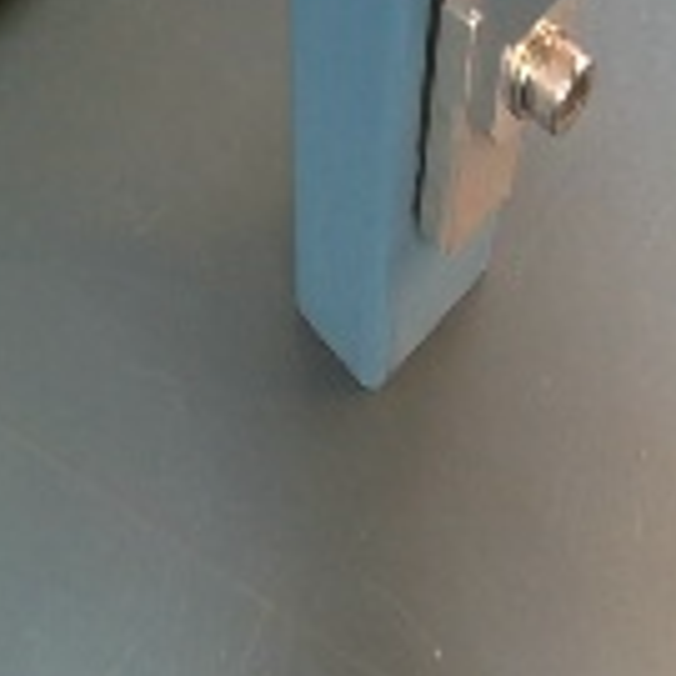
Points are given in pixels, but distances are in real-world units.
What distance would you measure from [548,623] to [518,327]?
0.051m

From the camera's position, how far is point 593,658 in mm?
145

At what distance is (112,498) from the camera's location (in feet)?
0.515

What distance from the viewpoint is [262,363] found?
172 millimetres

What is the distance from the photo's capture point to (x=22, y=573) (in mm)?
150

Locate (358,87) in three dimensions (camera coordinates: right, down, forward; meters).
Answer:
(0.003, -0.031, 0.130)

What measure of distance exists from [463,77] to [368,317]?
0.050 metres

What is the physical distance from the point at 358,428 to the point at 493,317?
1.49 inches

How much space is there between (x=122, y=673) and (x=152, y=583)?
13 mm

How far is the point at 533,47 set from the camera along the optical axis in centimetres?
12.2

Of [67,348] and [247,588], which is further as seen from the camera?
[67,348]

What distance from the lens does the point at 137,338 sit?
174 millimetres

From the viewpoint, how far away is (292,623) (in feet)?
0.482

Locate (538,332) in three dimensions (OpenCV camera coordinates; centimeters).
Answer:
(4.5, -0.1, 17.7)

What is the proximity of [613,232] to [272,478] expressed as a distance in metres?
0.095

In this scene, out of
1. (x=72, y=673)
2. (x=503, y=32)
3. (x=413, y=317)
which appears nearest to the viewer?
(x=503, y=32)

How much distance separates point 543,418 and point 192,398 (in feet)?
0.245

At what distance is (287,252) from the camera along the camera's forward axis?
18.5 cm

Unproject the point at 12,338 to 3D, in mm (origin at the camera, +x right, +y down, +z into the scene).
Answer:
(-72, 0, 173)

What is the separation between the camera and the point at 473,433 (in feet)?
0.542

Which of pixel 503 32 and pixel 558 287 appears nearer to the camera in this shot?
pixel 503 32

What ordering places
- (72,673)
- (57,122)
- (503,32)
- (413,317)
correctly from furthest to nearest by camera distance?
(57,122) > (413,317) > (72,673) > (503,32)
